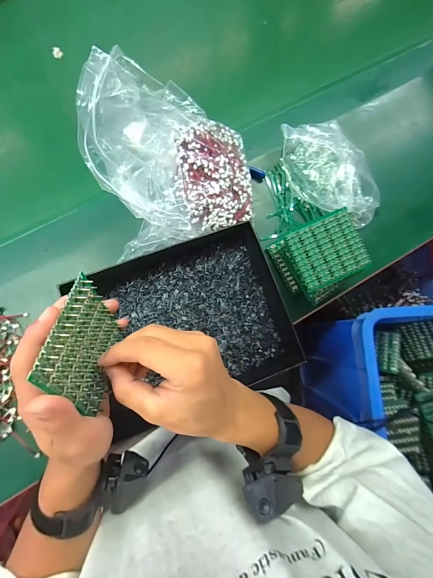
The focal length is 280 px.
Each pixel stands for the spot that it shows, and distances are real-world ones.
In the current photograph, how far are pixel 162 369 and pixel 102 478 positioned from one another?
172mm

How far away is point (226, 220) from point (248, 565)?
33.0 centimetres

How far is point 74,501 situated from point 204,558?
121 millimetres

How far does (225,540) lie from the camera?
23.5 cm

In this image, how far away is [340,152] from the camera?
41.3cm

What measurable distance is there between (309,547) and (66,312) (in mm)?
256

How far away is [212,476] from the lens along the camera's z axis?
1.010ft

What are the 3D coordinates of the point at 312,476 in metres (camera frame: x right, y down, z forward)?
(0.099, 0.194, 0.287)

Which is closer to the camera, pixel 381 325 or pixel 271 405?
pixel 271 405

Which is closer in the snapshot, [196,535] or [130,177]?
[196,535]

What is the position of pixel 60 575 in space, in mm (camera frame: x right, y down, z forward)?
(-146, 268, 259)

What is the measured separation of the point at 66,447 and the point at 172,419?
0.072m

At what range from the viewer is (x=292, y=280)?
0.400 metres

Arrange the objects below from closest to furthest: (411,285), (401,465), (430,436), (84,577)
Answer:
(84,577), (401,465), (430,436), (411,285)

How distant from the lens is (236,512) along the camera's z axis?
9.96 inches

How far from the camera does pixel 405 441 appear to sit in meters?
0.542

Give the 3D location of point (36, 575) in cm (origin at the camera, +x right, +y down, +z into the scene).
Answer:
(-16.5, 26.2, 25.4)

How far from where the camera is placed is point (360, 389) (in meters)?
0.487

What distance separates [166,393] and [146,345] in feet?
0.136

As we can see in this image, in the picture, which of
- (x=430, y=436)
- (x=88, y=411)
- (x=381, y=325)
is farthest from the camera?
(x=381, y=325)

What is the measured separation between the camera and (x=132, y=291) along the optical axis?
35.5 centimetres

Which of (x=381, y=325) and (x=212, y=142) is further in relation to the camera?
(x=381, y=325)

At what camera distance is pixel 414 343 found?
61.7cm
